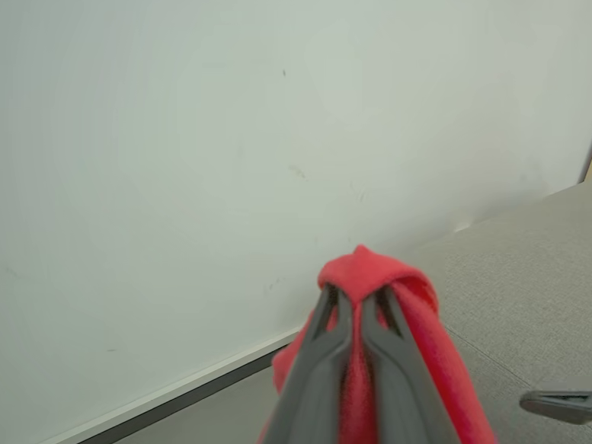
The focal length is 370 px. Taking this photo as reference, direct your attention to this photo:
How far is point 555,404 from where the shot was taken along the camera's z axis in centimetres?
14.3

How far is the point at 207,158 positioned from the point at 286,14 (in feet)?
0.819

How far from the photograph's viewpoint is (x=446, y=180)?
95.9 cm

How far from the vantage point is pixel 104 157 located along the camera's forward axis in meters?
0.535

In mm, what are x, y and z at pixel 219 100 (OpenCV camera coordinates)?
(-112, -180, 589)

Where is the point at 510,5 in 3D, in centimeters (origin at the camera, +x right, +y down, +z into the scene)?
(50.5, -51.7, 84.8)

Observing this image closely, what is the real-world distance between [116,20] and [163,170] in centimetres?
19.2

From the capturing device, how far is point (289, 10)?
59.7 cm

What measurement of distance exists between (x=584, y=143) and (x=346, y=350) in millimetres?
1775

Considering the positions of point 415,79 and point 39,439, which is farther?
point 415,79

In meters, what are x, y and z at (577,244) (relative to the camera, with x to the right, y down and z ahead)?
(0.467, 0.035, 0.556)

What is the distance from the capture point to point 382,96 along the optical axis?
0.745 metres

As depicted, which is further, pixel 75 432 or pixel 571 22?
pixel 571 22

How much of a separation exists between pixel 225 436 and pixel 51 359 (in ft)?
1.056

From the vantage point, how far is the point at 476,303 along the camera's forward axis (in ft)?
1.570

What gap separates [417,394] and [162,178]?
569mm

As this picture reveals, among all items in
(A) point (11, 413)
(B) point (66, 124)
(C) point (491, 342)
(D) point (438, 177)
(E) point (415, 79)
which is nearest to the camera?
(C) point (491, 342)

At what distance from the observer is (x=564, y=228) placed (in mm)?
610

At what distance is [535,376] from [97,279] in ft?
1.990

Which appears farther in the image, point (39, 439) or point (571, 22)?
point (571, 22)

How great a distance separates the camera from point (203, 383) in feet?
2.434

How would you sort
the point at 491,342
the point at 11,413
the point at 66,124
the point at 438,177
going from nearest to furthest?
the point at 491,342 < the point at 66,124 < the point at 11,413 < the point at 438,177

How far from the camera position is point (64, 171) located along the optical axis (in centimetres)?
51.6
